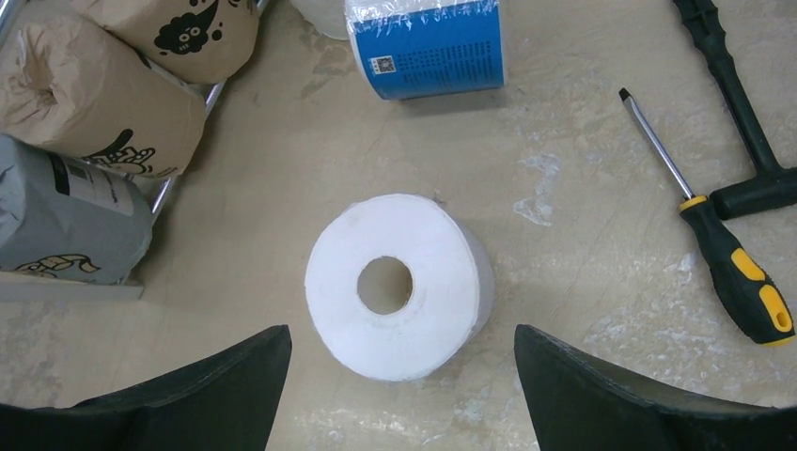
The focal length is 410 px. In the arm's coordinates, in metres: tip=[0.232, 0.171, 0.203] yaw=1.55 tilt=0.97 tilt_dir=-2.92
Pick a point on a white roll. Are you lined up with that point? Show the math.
White roll: pixel (391, 347)
Where the gripper would land if lowered vertically: (452, 323)
Gap right in the image ≈ -0.037 m
Gap up in the image ≈ -0.013 m
Image right, in the arm's axes = (cos(yaw), sin(yaw)) = (cos(1.55), sin(1.55)) = (0.021, 1.000)
Image up, in the arm's axes = (-sin(yaw), cos(yaw)) = (-1.000, 0.021)
Move = gap right * image right + gap up * image up = -0.037 * (0.021, 1.000) + (-0.013) * (-1.000, 0.021) = (0.012, -0.037) m
New position = tip + move = (0.232, 0.171) + (0.012, -0.037) = (0.244, 0.134) m
Length of the move = sqrt(0.012^2 + (-0.037)^2) = 0.039 m
Lined up (within 0.02 m)? 0.039 >= 0.02, so no
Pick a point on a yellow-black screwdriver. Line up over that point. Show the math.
Yellow-black screwdriver: pixel (748, 293)
Where the gripper would land if lowered vertically: (452, 323)
Gap right in the image ≈ 0.172 m
Gap up in the image ≈ 0.016 m
Image right, in the arm's axes = (cos(yaw), sin(yaw)) = (cos(1.55), sin(1.55)) = (0.021, 1.000)
Image up, in the arm's axes = (-sin(yaw), cos(yaw)) = (-1.000, 0.021)
Move = gap right * image right + gap up * image up = 0.172 * (0.021, 1.000) + 0.016 * (-1.000, 0.021) = (-0.012, 0.172) m
New position = tip + move = (0.232, 0.171) + (-0.012, 0.172) = (0.220, 0.343) m
Length of the move = sqrt((-0.012)^2 + 0.172^2) = 0.172 m
Lined up before the move (within 0.02 m)? 0.172 >= 0.02, so no
